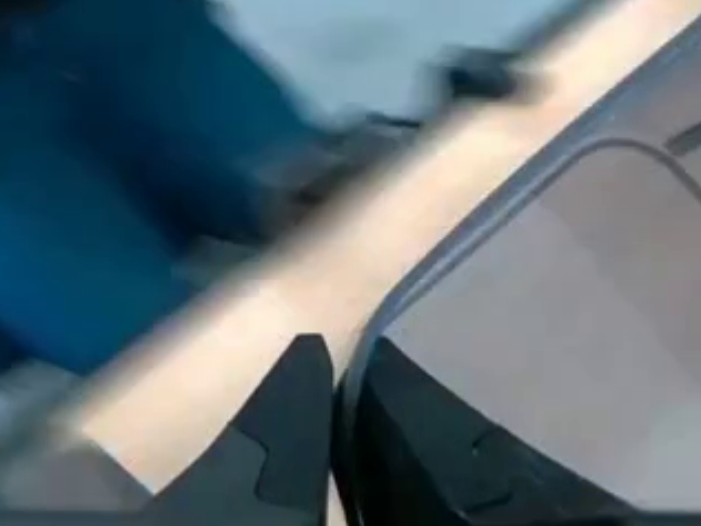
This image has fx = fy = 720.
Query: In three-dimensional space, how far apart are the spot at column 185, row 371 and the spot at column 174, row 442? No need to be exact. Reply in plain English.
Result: 0.04 meters
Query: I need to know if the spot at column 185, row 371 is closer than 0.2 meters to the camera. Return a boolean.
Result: false
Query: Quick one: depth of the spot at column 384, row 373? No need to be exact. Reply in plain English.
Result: Depth: 0.09 meters.
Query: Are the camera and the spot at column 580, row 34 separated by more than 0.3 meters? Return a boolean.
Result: true
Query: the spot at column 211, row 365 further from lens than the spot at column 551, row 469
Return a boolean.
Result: true
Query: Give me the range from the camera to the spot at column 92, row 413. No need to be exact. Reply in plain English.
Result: 0.37 meters or so.
